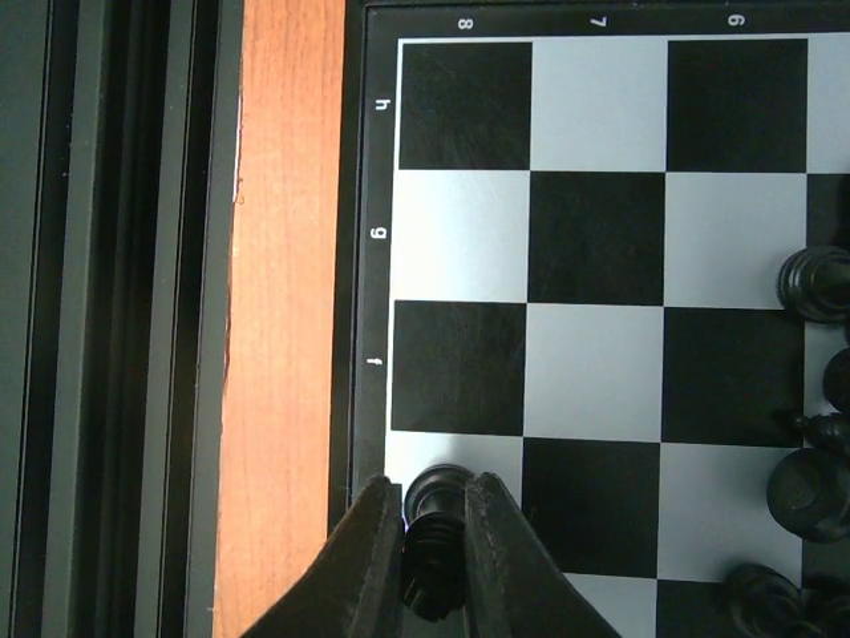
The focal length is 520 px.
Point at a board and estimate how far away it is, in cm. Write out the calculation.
Pixel: (591, 182)
Edges: (355, 320), (798, 320)
Size in the image = 798 - 355 = 443 px
Physical size ≈ 10.3 cm
Distance = focal length · physical size / size in the image = 520 · 10.3 / 443 = 12.1 cm
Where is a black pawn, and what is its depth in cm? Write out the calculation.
Pixel: (813, 285)
Edges: (813, 247), (813, 320)
Size in the image = 320 - 247 = 73 px
Physical size ≈ 1.6 cm
Distance = focal length · physical size / size in the image = 520 · 1.6 / 73 = 11.4 cm
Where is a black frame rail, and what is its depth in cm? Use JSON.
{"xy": [120, 92], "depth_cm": 15.4}
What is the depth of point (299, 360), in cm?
14.4
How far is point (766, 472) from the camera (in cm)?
11.7
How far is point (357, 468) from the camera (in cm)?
12.6
